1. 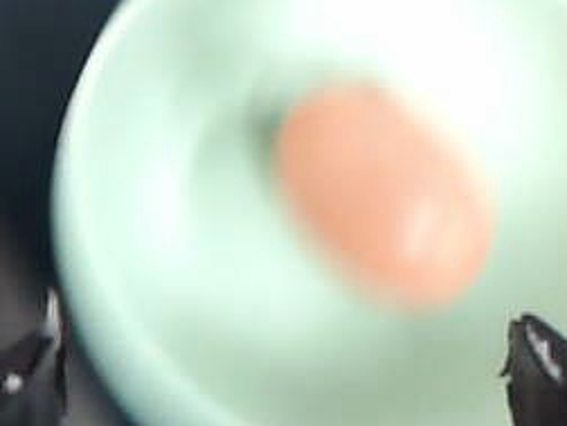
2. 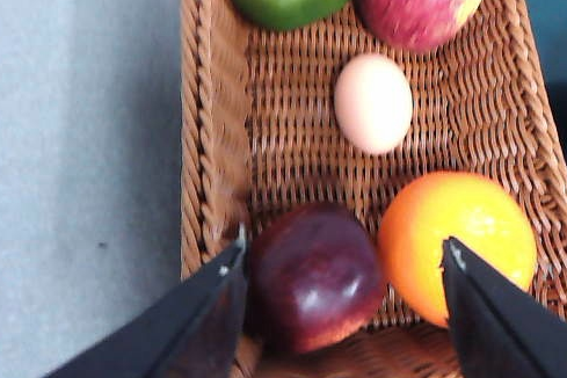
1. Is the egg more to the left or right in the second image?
right
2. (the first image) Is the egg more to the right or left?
right
